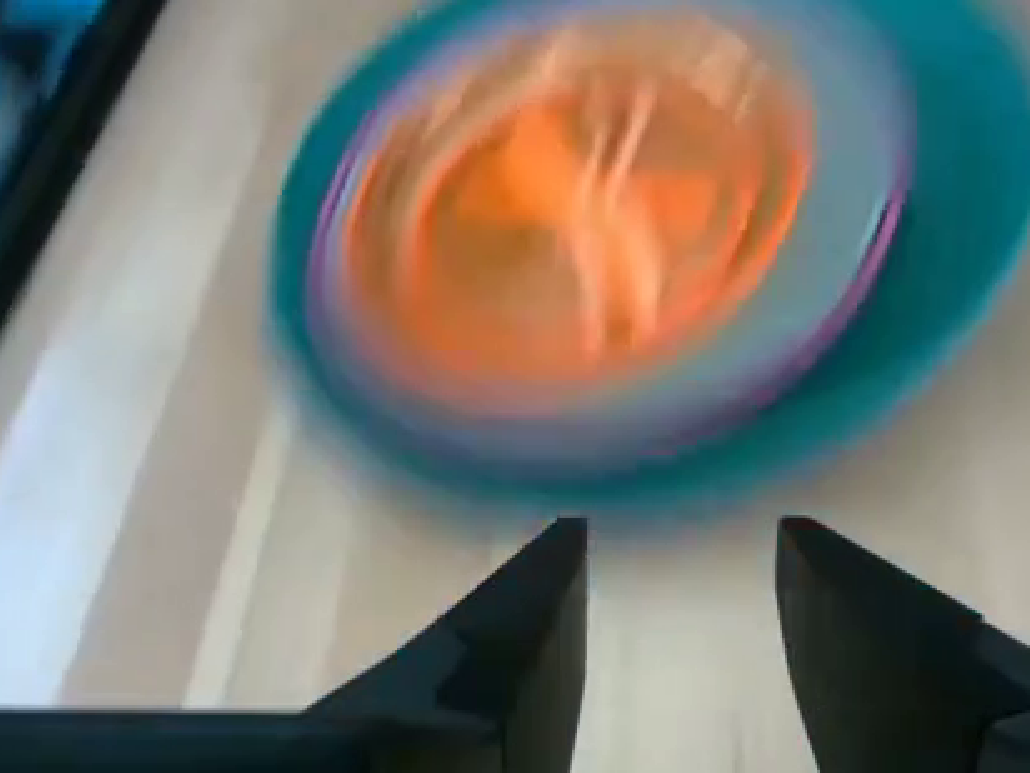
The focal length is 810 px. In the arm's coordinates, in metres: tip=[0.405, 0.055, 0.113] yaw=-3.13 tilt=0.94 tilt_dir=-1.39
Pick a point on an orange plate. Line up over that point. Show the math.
Orange plate: at (586, 188)
Where the gripper would land: (748, 724)
Gap right in the image: about -0.036 m
Gap up in the image: about 0.169 m
Image right, in the arm's axes = (cos(yaw), sin(yaw)) = (cos(-3.13), sin(-3.13)) = (-1.000, -0.012)
Image up, in the arm's axes = (-sin(yaw), cos(yaw)) = (0.012, -1.000)
Move = gap right * image right + gap up * image up = -0.036 * (-1.000, -0.012) + 0.169 * (0.012, -1.000) = (0.038, -0.169) m
New position = tip + move = (0.405, 0.055) + (0.038, -0.169) = (0.443, -0.114) m
Length of the move = sqrt(0.038^2 + (-0.169)^2) = 0.173 m
Already lined up (within 0.02 m)? 0.173 >= 0.02, so no
